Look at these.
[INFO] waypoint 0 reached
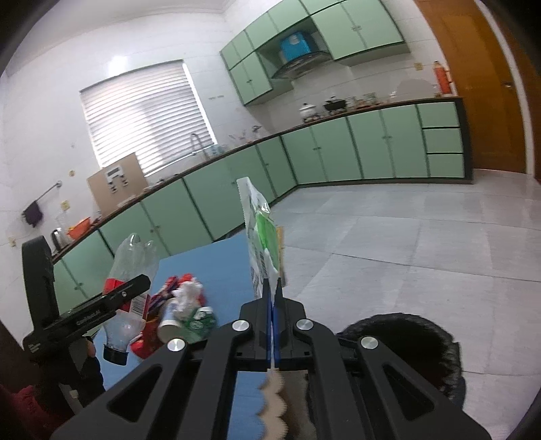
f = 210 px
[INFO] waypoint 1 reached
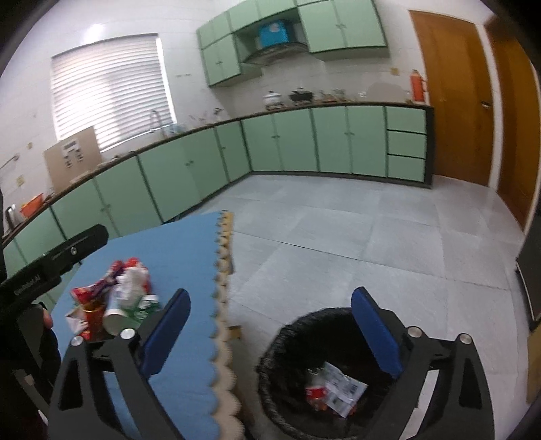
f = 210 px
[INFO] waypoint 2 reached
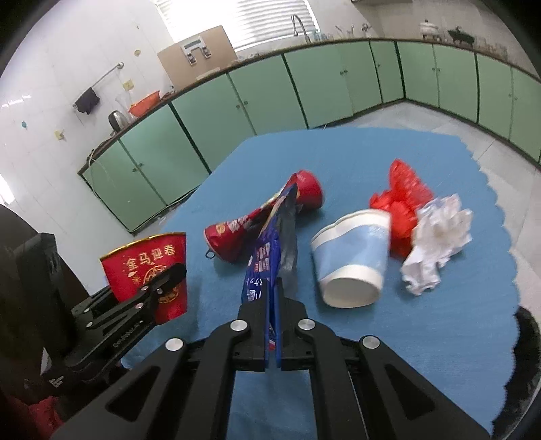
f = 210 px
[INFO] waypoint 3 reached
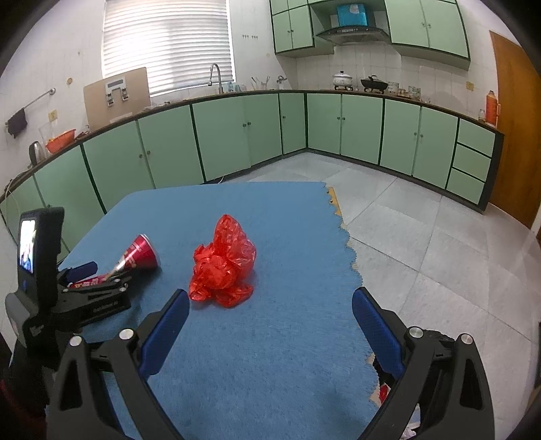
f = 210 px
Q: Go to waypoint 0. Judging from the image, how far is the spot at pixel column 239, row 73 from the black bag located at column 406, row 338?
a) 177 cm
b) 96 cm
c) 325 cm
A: c)
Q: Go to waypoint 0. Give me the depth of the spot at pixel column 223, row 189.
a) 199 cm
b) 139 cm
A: a)
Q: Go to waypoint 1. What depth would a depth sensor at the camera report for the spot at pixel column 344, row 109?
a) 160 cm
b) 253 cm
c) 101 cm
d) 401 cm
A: a)
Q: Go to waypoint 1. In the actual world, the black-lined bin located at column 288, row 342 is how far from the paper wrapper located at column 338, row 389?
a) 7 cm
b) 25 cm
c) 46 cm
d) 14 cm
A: b)
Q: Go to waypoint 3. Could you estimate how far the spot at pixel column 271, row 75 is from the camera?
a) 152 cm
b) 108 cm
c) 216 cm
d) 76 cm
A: c)
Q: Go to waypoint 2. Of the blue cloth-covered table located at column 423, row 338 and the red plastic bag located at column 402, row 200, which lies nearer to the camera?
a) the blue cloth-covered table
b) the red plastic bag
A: a)
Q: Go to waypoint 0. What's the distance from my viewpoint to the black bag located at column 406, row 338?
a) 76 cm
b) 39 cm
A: b)
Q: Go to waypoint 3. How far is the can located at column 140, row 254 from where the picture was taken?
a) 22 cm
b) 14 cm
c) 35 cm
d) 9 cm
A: a)
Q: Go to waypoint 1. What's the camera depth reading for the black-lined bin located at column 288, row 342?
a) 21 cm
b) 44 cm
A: b)
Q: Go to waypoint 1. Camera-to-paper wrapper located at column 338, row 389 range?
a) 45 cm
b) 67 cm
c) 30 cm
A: a)
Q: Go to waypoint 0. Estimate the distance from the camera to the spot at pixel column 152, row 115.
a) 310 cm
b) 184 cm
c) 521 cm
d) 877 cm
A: b)
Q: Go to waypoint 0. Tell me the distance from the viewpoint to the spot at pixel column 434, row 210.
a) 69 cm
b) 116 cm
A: b)
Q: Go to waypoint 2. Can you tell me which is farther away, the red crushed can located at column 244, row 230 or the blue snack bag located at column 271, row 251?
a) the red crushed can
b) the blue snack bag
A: a)
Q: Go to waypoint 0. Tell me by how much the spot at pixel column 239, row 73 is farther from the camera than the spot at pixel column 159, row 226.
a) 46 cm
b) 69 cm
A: b)
